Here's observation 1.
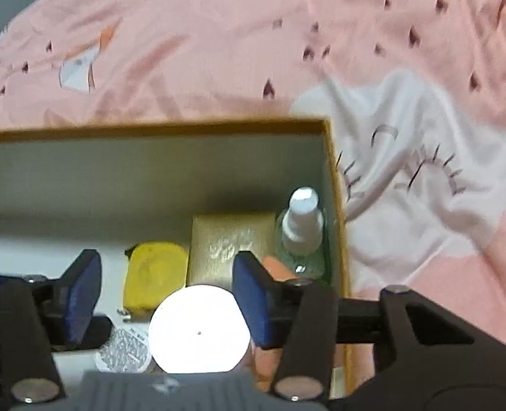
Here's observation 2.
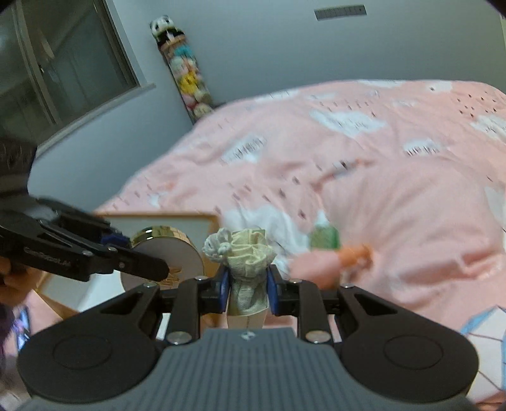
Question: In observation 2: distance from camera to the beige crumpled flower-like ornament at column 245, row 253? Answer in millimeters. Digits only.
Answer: 137

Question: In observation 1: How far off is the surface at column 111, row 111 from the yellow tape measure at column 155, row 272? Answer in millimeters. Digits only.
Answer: 190

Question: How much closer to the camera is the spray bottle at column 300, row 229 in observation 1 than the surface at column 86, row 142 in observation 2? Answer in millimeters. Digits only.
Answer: 1036

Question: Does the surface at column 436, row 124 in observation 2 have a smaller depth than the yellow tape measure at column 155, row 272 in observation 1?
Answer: no

